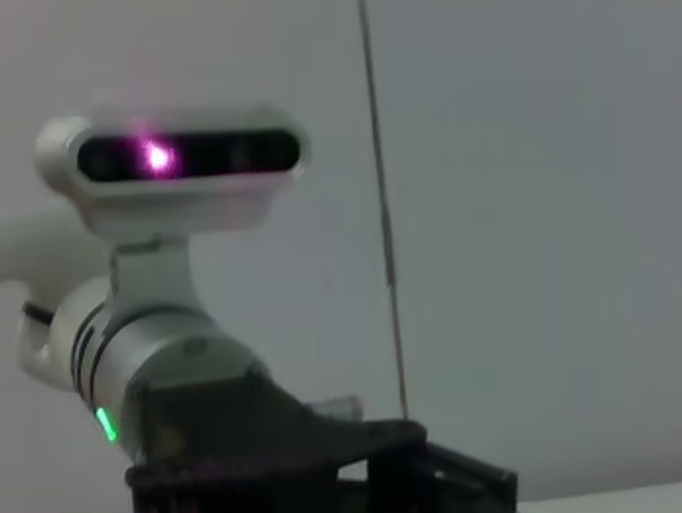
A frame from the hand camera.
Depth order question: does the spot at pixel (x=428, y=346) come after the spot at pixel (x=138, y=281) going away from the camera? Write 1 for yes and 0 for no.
1
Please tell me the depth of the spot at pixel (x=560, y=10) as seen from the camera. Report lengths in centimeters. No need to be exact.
79 cm
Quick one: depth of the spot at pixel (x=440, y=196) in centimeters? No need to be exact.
81 cm
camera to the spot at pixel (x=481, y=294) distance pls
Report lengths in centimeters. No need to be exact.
82 cm
